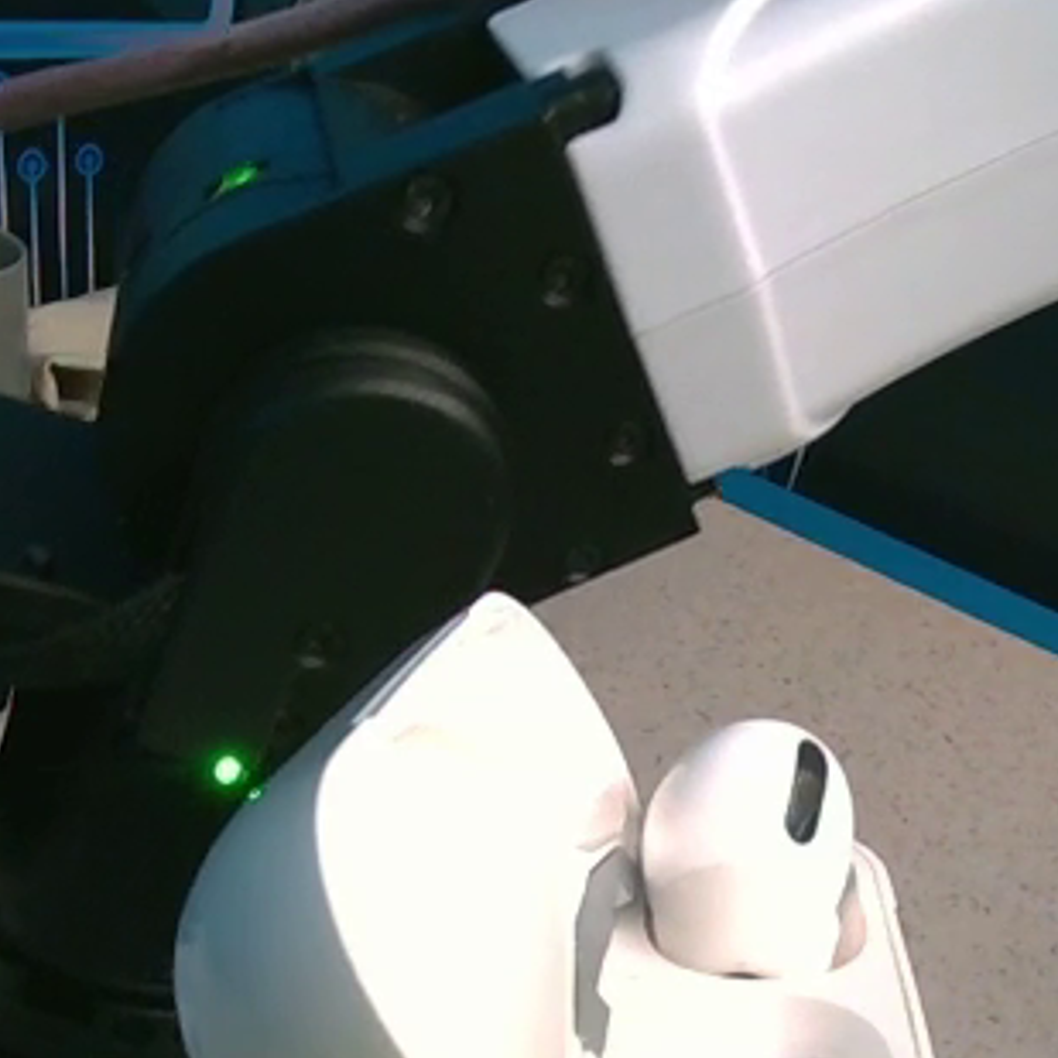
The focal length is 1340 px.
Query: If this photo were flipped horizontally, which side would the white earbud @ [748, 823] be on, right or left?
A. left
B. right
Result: A. left
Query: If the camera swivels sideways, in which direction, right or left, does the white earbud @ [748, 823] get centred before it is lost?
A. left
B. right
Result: B. right
